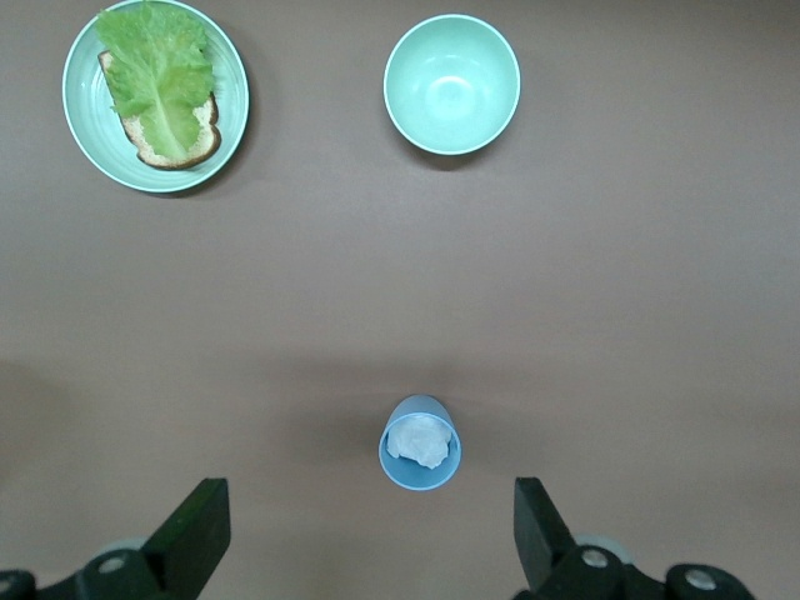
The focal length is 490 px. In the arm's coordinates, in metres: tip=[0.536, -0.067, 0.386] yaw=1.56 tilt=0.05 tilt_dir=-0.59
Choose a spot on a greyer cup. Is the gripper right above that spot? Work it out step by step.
Greyer cup: at (423, 443)
Going straight down, the gripper lands at: (405, 313)
Error right in the image ≈ 0.017 m
Error up in the image ≈ -0.129 m
Image right, in the arm's axes = (cos(yaw), sin(yaw)) = (cos(1.56), sin(1.56)) = (0.011, 1.000)
Image up, in the arm's axes = (-sin(yaw), cos(yaw)) = (-1.000, 0.011)
Move = error right * image right + error up * image up = 0.017 * (0.011, 1.000) + (-0.129) * (-1.000, 0.011) = (0.129, 0.016) m
Target = tip + move = (0.536, -0.067) + (0.129, 0.016) = (0.665, -0.051) m
Distance to move = sqrt(0.129^2 + 0.016^2) = 0.130 m
Lined up (within 0.02 m)? 0.130 >= 0.02, so no
